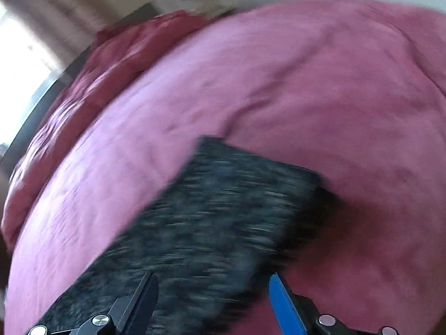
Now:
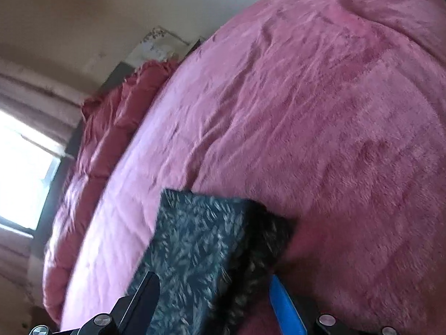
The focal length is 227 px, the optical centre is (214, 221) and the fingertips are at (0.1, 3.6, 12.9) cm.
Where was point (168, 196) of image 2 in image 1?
[210, 143]
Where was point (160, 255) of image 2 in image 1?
[189, 198]
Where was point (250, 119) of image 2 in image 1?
[303, 106]
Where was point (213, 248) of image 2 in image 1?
[266, 203]
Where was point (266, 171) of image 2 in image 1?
[315, 155]
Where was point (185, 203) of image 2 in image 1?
[230, 154]
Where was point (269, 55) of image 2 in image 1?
[328, 58]
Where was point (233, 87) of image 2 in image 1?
[286, 70]
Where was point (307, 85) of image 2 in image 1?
[362, 102]
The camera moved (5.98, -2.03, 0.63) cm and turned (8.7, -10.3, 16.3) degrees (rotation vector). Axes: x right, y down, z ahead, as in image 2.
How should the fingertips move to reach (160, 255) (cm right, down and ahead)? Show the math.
Same point in image 1: (189, 198)
Lens distortion: small
Without the rotation = (189, 198) rotated by (-8.7, 10.3, -16.3) degrees = (229, 234)
Shift in x = 229 − 160 = 69 px
Pixels from centre = 229 − 214 = 15 px
Depth = (focal length × move right − pixels from centre × move ahead) ÷ shift = (227 × 5.98 − 15 × 0.63) ÷ 69 = (1357.46 − 9.45) ÷ 69 = 1348.01 ÷ 69 = 19.5 cm
Right of the camera ≈ -4.8 cm
Down from the camera ≈ 3.0 cm
From the fingertips = (right, down, depth) − fingertips = (-4.8, 3.0, 19.5) − (0.1, 3.6, 12.9) = (-4.9, -0.6, 6.6) cm
Between the fingers? no
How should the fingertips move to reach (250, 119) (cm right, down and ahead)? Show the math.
Same point in image 1: (303, 106)
Lens distortion: too large to triangulate
Estimated depth ≈ 19.1 cm
Right of the camera ≈ 3.3 cm
Down from the camera ≈ -9.4 cm
From the fingertips = (right, down, depth) − fingertips = (3.3, -9.4, 19.1) − (0.1, 3.6, 12.9) = (3.2, -13.0, 6.2) cm
Between the fingers? no
